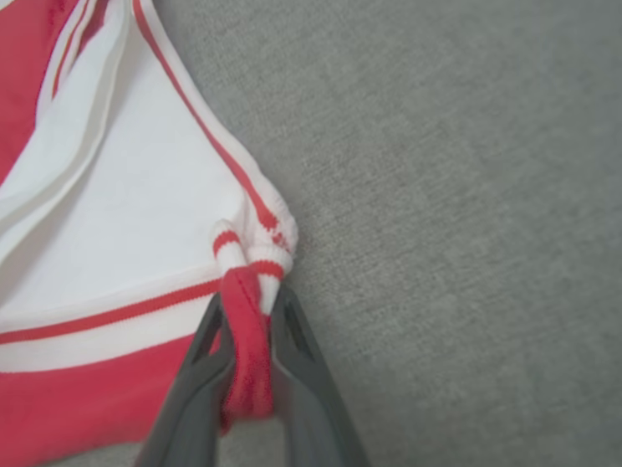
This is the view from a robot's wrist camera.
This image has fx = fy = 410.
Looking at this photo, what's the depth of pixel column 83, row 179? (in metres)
0.120 metres.
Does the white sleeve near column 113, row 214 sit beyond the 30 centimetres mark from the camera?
No.
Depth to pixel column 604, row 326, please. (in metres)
0.089 metres.
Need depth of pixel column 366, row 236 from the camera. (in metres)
0.105 metres.
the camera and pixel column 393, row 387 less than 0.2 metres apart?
Yes.
